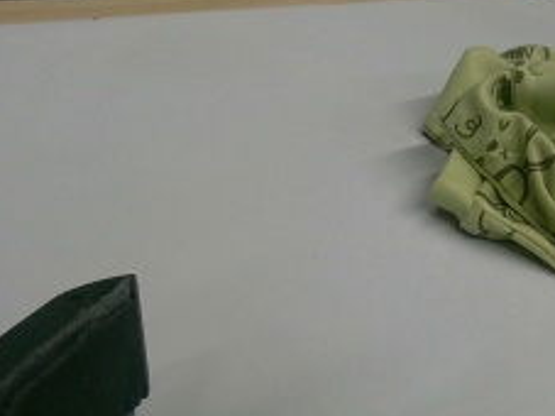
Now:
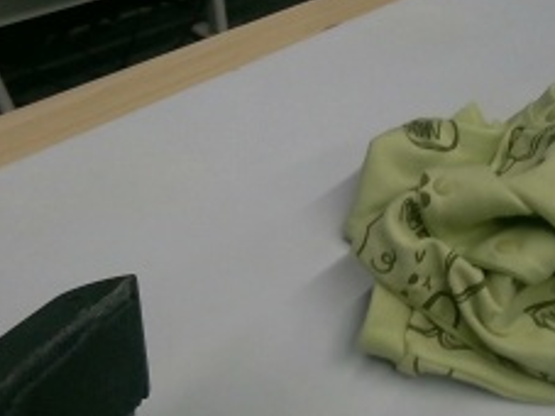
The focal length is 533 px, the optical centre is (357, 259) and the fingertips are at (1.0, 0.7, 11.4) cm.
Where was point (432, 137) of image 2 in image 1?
[524, 57]
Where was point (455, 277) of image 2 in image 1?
[533, 148]
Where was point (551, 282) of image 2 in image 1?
out of view
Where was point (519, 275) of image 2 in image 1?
out of view
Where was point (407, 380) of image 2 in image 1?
[468, 238]
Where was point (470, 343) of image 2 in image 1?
[532, 221]
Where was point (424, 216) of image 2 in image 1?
[513, 93]
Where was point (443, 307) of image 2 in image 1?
[514, 180]
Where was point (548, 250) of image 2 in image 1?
out of view
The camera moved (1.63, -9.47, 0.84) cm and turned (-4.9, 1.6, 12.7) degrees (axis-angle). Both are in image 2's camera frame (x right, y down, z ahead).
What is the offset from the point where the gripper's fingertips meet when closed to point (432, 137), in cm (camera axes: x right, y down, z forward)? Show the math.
In image 1: (524, 57)
Lens distortion: small
Without the rotation = (524, 57) rotated by (4.9, -1.6, -12.7) degrees = (459, -27)
Shift in y = -27 − 137 = -164 px
Pixels from centre = -27 − 259 = -286 px
Depth = (focal length × move down − pixels from centre × move ahead) ÷ shift = (533 × (-9.47) − (-286) × 0.84) ÷ (-164) = (-5047.51 − (-240.24)) ÷ (-164) = -4807.27 ÷ (-164) = 29.3 cm
Right of the camera = (x − centre x) × depth ÷ focal length = (432 − 357) × 29.3 ÷ 533 = 4.1 cm
Down from the camera = (y − centre y) × depth ÷ focal length = (137 − 259) × 29.3 ÷ 533 = -6.7 cm
From the fingertips = (right, down, depth) − fingertips = (4.1, -6.7, 29.3) − (1.0, 0.7, 11.4) = (3.1, -7.4, 17.9) cm
If I closed now, would that point be between the fingertips? no
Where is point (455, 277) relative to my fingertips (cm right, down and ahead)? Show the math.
In image 1: (533, 148)
Lens distortion: small
Without the rotation = (533, 148) rotated by (4.9, -1.6, -12.7) degrees = (487, 66)
Shift in y = 66 − 277 = -211 px
Pixels from centre = 66 − 259 = -193 px
Depth = (focal length × move down − pixels from centre × move ahead) ÷ shift = (533 × (-9.47) − (-193) × 0.84) ÷ (-211) = (-5047.51 − (-162.12)) ÷ (-211) = -4885.39 ÷ (-211) = 23.2 cm
Right of the camera = (x − centre x) × depth ÷ focal length = (455 − 357) × 23.2 ÷ 533 = 4.3 cm
Down from the camera = (y − centre y) × depth ÷ focal length = (277 − 259) × 23.2 ÷ 533 = 0.8 cm
From the fingertips = (right, down, depth) − fingertips = (4.3, 0.8, 23.2) − (1.0, 0.7, 11.4) = (3.3, 0.1, 11.8) cm
If I closed now, would that point be between the fingertips? no
